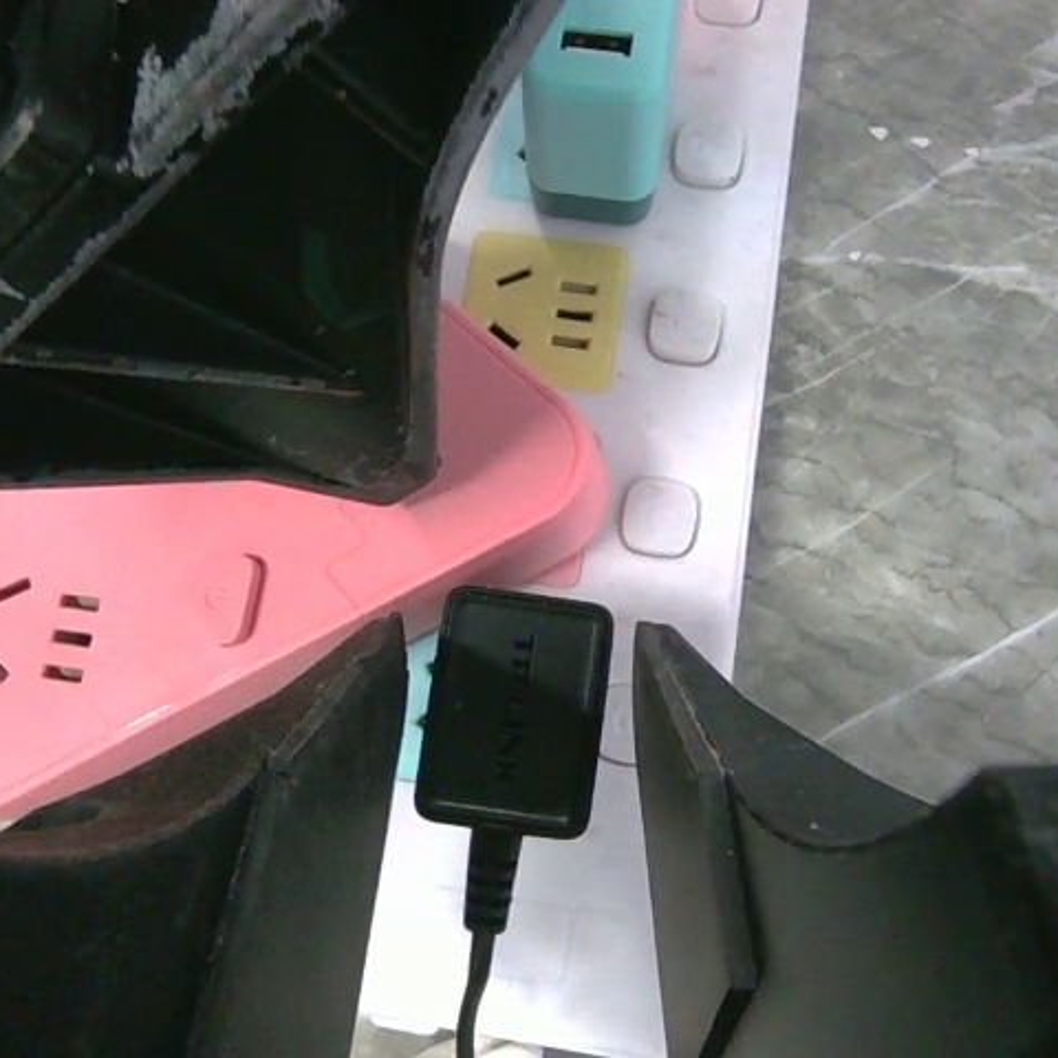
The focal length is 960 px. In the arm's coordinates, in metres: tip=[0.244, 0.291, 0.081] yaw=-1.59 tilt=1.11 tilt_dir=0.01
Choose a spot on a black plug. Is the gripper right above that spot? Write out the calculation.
Black plug: at (523, 644)
Going straight down, the gripper lands at: (520, 644)
Error right in the picture ≈ 0.001 m
Error up in the picture ≈ -0.001 m
Picture right, in the arm's axes = (cos(yaw), sin(yaw)) = (cos(-1.59), sin(-1.59)) = (-0.019, -1.000)
Picture up, in the arm's axes = (-sin(yaw), cos(yaw)) = (1.000, -0.019)
Move = error right × picture right + error up × picture up = 0.001 × (-0.019, -1.000) + (-0.001) × (1.000, -0.019) = (-0.001, -0.001) m
Goal = tip + move = (0.244, 0.291) + (-0.001, -0.001) = (0.243, 0.290) m
Length of the move = √((-0.001)² + (-0.001)²) = 0.001 m
Lined up (within 0.02 m)? 0.001 < 0.02, so yes
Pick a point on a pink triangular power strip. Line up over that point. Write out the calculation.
Pink triangular power strip: at (139, 605)
Going straight down, the gripper lands at: (520, 644)
Error right in the picture ≈ -0.068 m
Error up in the picture ≈ 0.008 m
Picture right, in the arm's axes = (cos(yaw), sin(yaw)) = (cos(-1.59), sin(-1.59)) = (-0.019, -1.000)
Picture up, in the arm's axes = (-sin(yaw), cos(yaw)) = (1.000, -0.019)
Move = error right × picture right + error up × picture up = -0.068 × (-0.019, -1.000) + 0.008 × (1.000, -0.019) = (0.009, 0.068) m
Goal = tip + move = (0.244, 0.291) + (0.009, 0.068) = (0.253, 0.359) m
Length of the move = √(0.009² + 0.068²) = 0.069 m
Lined up before the move (within 0.02 m)? 0.069 ≥ 0.02, so no
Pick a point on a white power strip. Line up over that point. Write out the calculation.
White power strip: at (673, 417)
Going straight down, the gripper lands at: (520, 644)
Error right in the picture ≈ 0.028 m
Error up in the picture ≈ 0.052 m
Picture right, in the arm's axes = (cos(yaw), sin(yaw)) = (cos(-1.59), sin(-1.59)) = (-0.019, -1.000)
Picture up, in the arm's axes = (-sin(yaw), cos(yaw)) = (1.000, -0.019)
Move = error right × picture right + error up × picture up = 0.028 × (-0.019, -1.000) + 0.052 × (1.000, -0.019) = (0.051, -0.029) m
Goal = tip + move = (0.244, 0.291) + (0.051, -0.029) = (0.295, 0.262) m
Length of the move = √(0.051² + (-0.029)²) = 0.059 m
Lined up before the move (within 0.02 m)? 0.059 ≥ 0.02, so no
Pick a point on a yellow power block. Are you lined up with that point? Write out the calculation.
Yellow power block: at (543, 296)
Going straight down, the gripper lands at: (520, 644)
Error right in the picture ≈ 0.000 m
Error up in the picture ≈ 0.079 m
Picture right, in the arm's axes = (cos(yaw), sin(yaw)) = (cos(-1.59), sin(-1.59)) = (-0.019, -1.000)
Picture up, in the arm's axes = (-sin(yaw), cos(yaw)) = (1.000, -0.019)
Move = error right × picture right + error up × picture up = 0.000 × (-0.019, -1.000) + 0.079 × (1.000, -0.019) = (0.079, -0.002) m
Goal = tip + move = (0.244, 0.291) + (0.079, -0.002) = (0.323, 0.289) m
Length of the move = √(0.079² + (-0.002)²) = 0.079 m
Lined up (within 0.02 m)? 0.079 ≥ 0.02, so no
